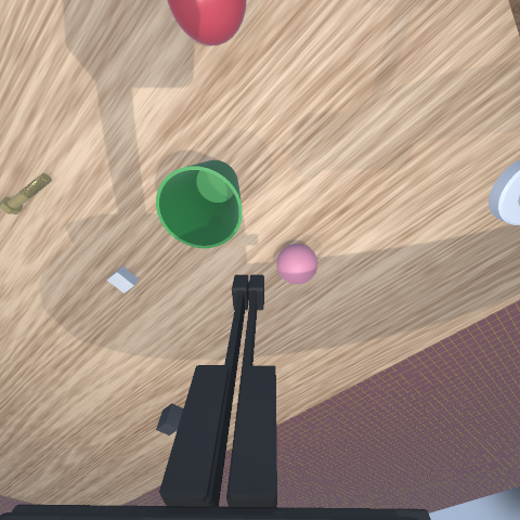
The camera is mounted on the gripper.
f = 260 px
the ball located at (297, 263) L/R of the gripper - right
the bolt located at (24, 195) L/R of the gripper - left
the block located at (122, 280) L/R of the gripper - left
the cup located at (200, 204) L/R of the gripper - left
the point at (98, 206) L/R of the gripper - left
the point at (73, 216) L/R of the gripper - left
